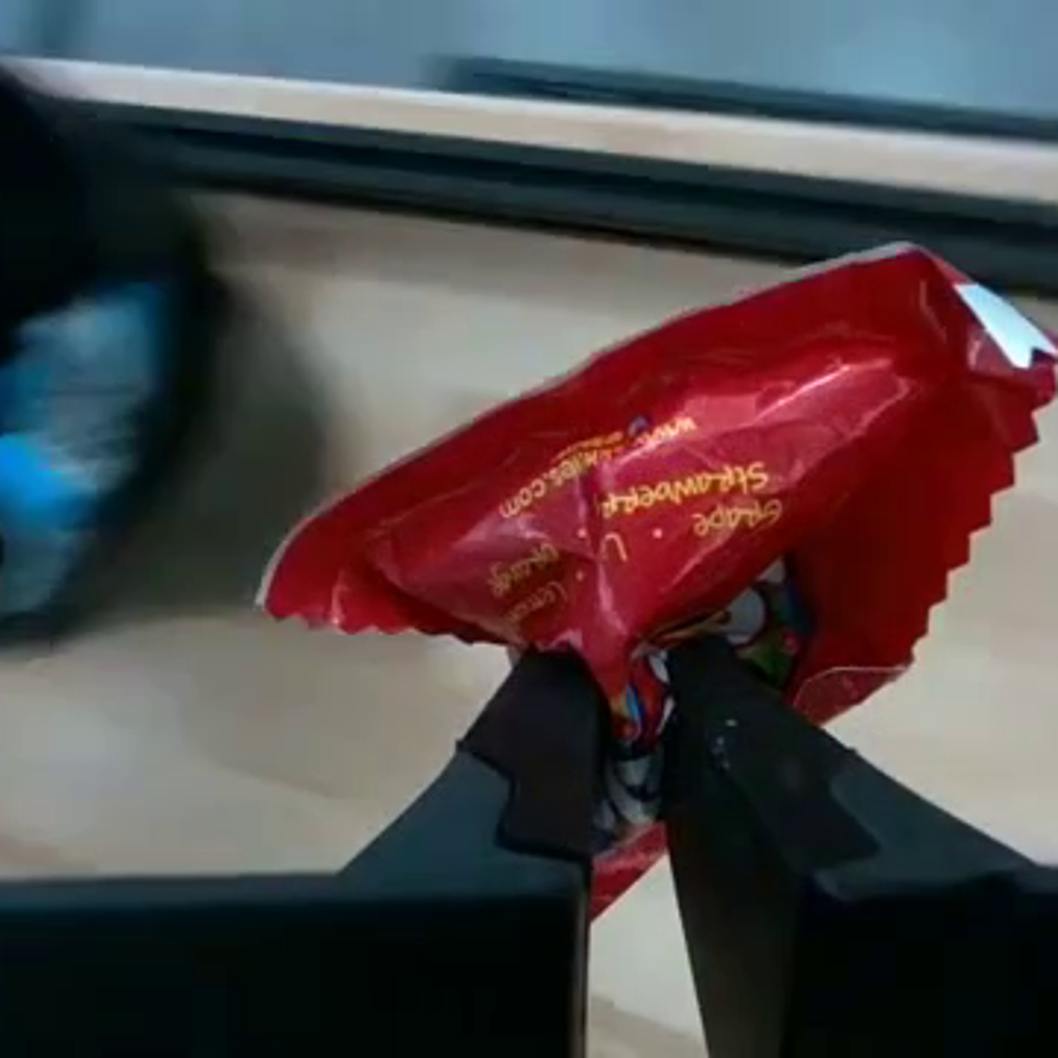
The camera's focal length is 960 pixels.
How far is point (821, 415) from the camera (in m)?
0.09
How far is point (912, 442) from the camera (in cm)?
9.7
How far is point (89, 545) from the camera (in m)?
0.26
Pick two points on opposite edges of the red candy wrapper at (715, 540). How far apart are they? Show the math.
Actual size ≈ 4.9 cm
Endpoints: (579, 368), (847, 707)
Size in the image = √((847 - 579)² + (707 - 368)²) = 432 px
